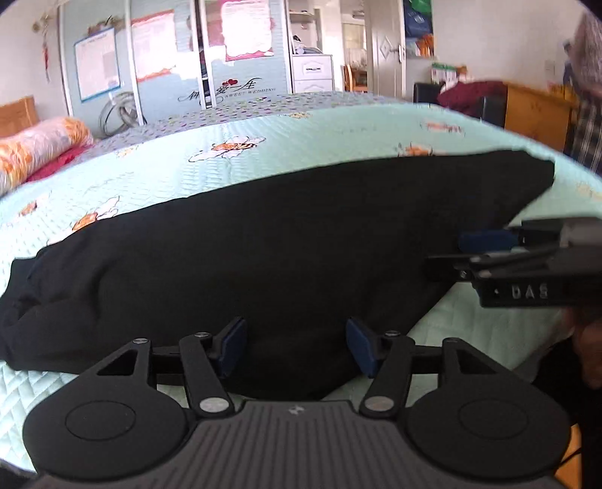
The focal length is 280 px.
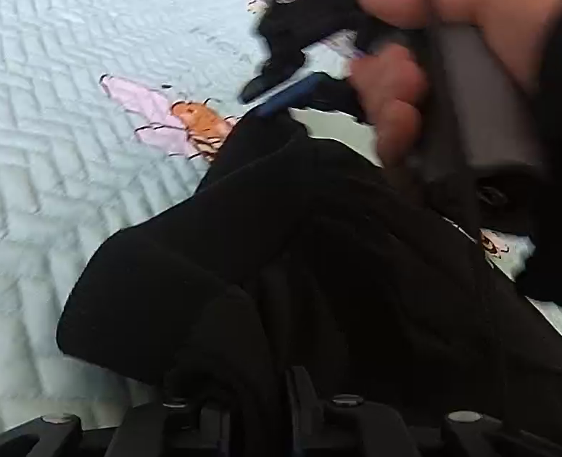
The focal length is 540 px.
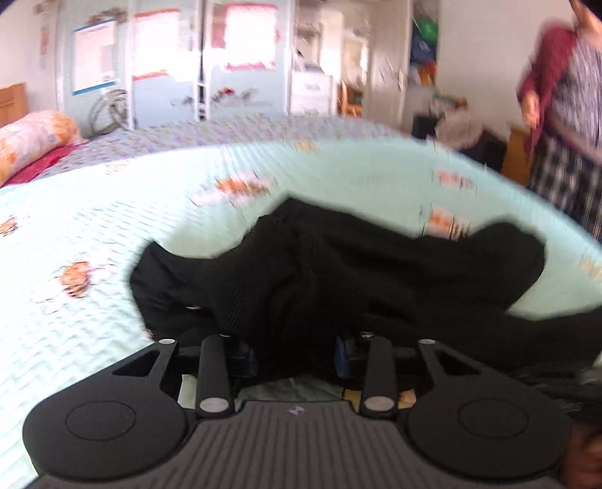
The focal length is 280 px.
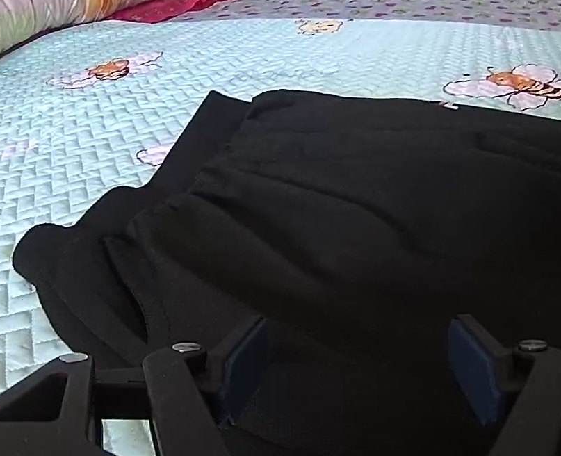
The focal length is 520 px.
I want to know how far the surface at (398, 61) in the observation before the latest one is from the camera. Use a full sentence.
The estimated depth of the surface at (398, 61) in the observation before the latest one from the camera is 213.8 cm.

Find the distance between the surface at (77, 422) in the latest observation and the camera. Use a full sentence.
The range from the camera to the surface at (77, 422) in the latest observation is 7.7 cm.

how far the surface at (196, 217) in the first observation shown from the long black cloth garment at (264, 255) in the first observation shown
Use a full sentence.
As the crow flies, the surface at (196, 217) in the first observation shown to the long black cloth garment at (264, 255) in the first observation shown is 9.7 cm.

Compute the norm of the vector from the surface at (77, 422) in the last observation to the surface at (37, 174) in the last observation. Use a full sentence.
The vector from the surface at (77, 422) in the last observation to the surface at (37, 174) in the last observation has a length of 39.6 cm.

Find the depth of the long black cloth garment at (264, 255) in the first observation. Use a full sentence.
From the lens, the long black cloth garment at (264, 255) in the first observation is about 20.8 cm away.

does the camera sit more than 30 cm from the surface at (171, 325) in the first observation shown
no

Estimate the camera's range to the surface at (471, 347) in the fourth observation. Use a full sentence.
From where the picture was taken, the surface at (471, 347) in the fourth observation is about 11.2 cm away.

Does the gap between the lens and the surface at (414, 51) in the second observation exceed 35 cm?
no

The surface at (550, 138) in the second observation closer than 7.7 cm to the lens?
no

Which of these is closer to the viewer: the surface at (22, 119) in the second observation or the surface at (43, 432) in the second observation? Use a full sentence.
Comparing the surface at (22, 119) in the second observation and the surface at (43, 432) in the second observation, the smaller distance from the camera belongs to the surface at (43, 432) in the second observation.

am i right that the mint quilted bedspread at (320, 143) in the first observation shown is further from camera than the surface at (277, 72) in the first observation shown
no

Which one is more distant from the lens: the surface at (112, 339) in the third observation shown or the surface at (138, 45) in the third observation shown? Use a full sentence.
Out of the surface at (112, 339) in the third observation shown and the surface at (138, 45) in the third observation shown, the one further from the camera is the surface at (138, 45) in the third observation shown.

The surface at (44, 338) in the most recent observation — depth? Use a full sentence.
Relative to the camera, the surface at (44, 338) in the most recent observation sits at a depth of 23.4 cm.

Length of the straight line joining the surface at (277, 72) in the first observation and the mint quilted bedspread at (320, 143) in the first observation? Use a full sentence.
From the surface at (277, 72) in the first observation to the mint quilted bedspread at (320, 143) in the first observation it is 211.6 cm.

